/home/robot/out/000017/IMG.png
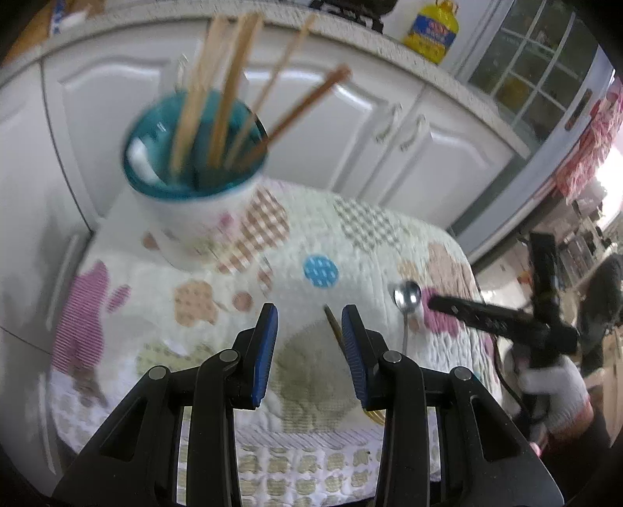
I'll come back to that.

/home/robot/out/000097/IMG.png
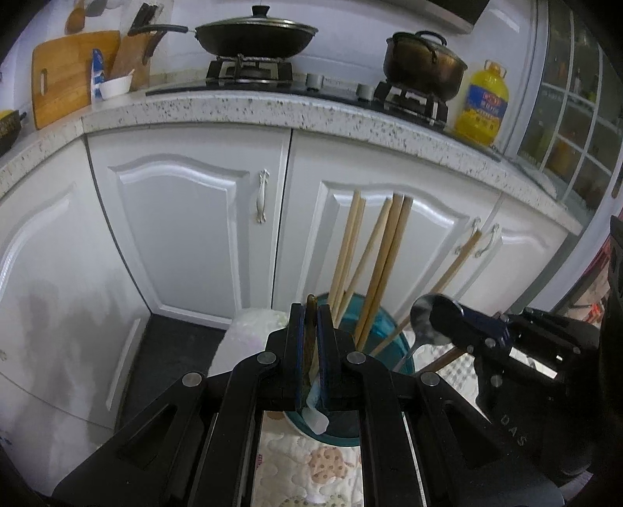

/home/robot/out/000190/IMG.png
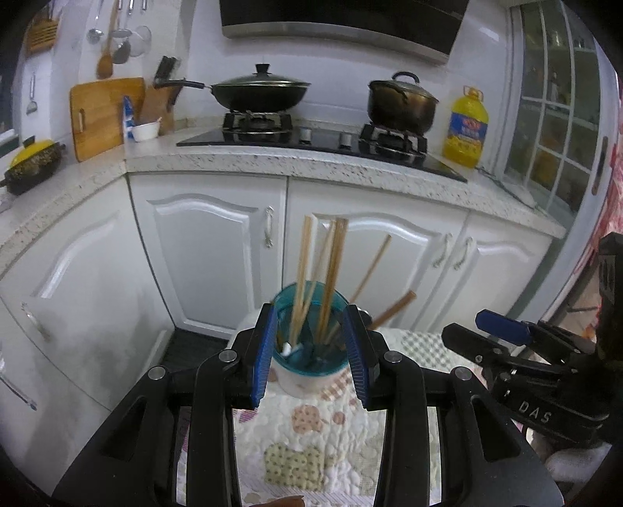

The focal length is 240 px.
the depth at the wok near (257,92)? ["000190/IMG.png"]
Looks like 54.2 centimeters.
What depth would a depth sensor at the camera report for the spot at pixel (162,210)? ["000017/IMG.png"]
It's 13.8 centimeters away.
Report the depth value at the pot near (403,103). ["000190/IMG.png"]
That's 53.2 centimeters.
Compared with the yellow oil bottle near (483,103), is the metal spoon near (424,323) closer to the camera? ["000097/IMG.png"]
yep
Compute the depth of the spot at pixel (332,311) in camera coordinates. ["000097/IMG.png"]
Roughly 19.5 centimeters from the viewpoint.
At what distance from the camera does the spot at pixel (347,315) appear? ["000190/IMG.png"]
11.2 centimeters, roughly.
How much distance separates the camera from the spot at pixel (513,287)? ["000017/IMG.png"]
Close to 137.4 centimeters.
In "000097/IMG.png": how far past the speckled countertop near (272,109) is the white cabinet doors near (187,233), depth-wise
That's about 18.8 centimeters.
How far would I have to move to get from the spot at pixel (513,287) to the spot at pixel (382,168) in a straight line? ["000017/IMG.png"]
It's about 171.0 centimeters.
